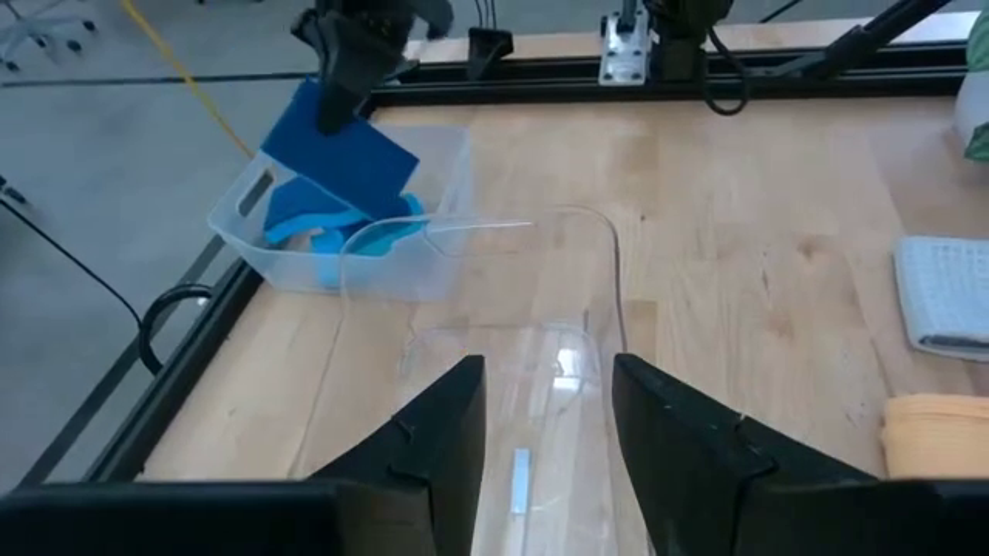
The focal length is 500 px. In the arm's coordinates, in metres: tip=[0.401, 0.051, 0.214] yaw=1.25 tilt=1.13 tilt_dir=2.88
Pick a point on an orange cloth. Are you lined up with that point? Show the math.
Orange cloth: at (935, 431)
Spot straight below the gripper: below the image
Gap right in the image ≈ 0.202 m
Gap up in the image ≈ 0.067 m
Image right, in the arm's axes = (cos(yaw), sin(yaw)) = (cos(1.25), sin(1.25)) = (0.315, 0.949)
Image up, in the arm's axes = (-sin(yaw), cos(yaw)) = (-0.949, 0.315)
Move = gap right × image right + gap up × image up = 0.202 × (0.315, 0.949) + 0.067 × (-0.949, 0.315) = (0.000, 0.213) m
Goal = tip + move = (0.401, 0.051) + (0.000, 0.213) = (0.401, 0.264) m
Length of the move = √(0.000² + 0.213²) = 0.213 m
Lined up (within 0.02 m)? 0.213 ≥ 0.02, so no
